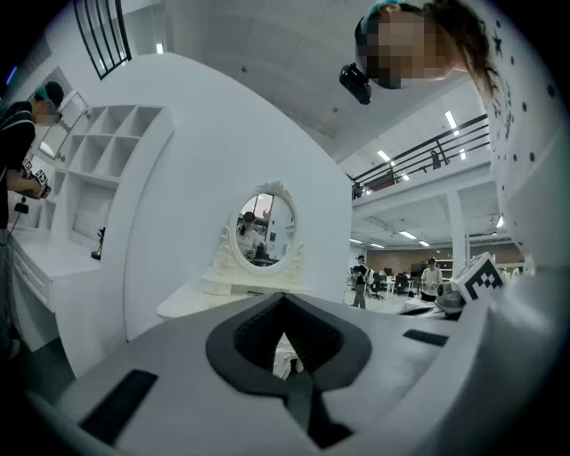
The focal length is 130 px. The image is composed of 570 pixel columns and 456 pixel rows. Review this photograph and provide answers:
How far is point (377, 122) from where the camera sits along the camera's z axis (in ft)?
10.311

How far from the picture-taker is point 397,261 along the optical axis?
5.451 metres

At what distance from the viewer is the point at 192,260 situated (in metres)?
0.788

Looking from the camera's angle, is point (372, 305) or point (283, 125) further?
point (372, 305)

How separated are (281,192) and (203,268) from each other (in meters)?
0.796

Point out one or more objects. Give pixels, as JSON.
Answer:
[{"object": "person", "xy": [27, 134]}]

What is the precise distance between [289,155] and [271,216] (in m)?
0.632

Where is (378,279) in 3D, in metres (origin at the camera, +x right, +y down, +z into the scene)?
(3.865, 2.082, 4.716)

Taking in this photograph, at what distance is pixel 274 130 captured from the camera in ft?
3.797

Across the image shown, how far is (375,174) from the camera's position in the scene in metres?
3.450

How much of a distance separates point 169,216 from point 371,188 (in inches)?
160.31

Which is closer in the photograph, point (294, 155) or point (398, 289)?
point (294, 155)

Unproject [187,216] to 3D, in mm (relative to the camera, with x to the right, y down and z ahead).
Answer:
(-662, -82, 807)

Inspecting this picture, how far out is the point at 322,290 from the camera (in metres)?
1.122

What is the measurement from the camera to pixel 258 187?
0.973m

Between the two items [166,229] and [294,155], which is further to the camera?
[294,155]

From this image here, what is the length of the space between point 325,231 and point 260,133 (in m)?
1.100

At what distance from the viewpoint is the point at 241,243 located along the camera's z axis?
36.29 inches
